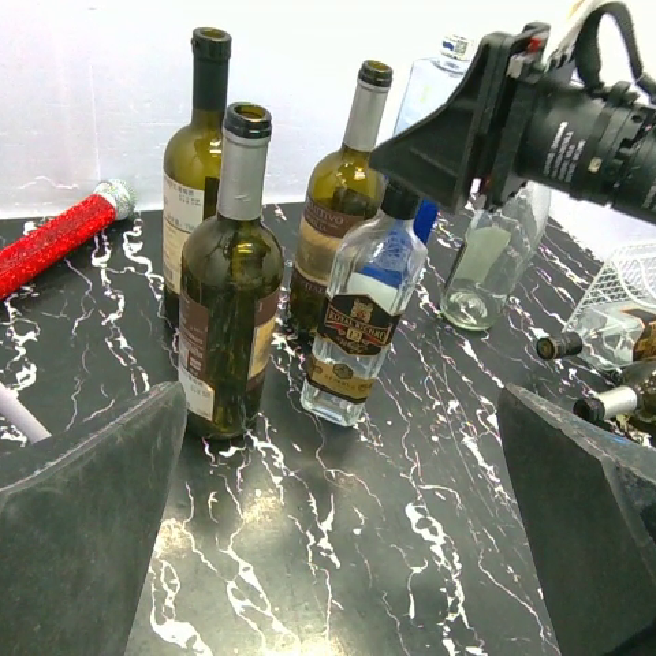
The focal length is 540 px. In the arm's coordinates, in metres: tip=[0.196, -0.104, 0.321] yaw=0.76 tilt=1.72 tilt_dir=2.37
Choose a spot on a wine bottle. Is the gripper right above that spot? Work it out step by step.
Wine bottle: at (345, 194)
Spot straight below the gripper: below the image
Error right in the image ≈ 0.024 m
Error up in the image ≈ 0.345 m
Image right, in the arm's axes = (cos(yaw), sin(yaw)) = (cos(0.76), sin(0.76)) = (0.725, 0.689)
Image up, in the arm's axes = (-sin(yaw), cos(yaw)) = (-0.689, 0.725)
Move = error right × image right + error up × image up = 0.024 × (0.725, 0.689) + 0.345 × (-0.689, 0.725) = (-0.220, 0.267) m
New position = tip + move = (0.196, -0.104) + (-0.220, 0.267) = (-0.024, 0.163) m
Length of the move = √((-0.220)² + 0.267²) = 0.346 m
Lined up (within 0.02 m)? 0.346 ≥ 0.02, so no
